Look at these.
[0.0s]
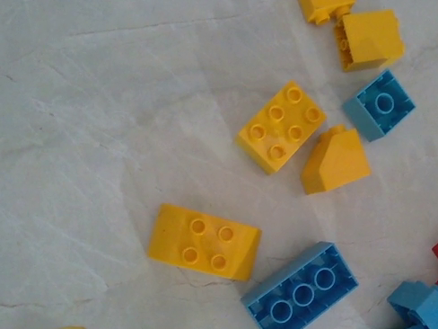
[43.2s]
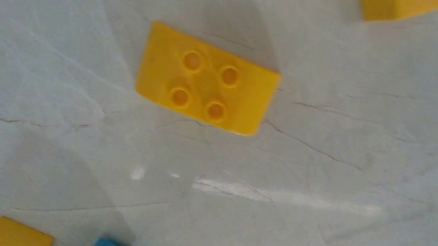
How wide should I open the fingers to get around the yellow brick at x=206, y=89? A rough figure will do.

31 mm

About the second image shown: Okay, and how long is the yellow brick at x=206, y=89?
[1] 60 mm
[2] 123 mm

1

